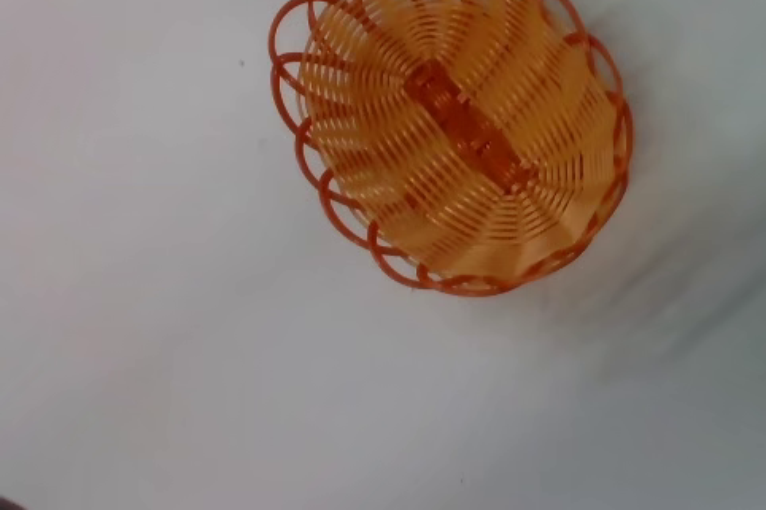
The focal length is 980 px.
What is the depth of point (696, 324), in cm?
34.3
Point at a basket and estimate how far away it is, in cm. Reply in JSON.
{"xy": [453, 131], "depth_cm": 34.3}
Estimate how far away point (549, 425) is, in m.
0.349
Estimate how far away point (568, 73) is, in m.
0.346
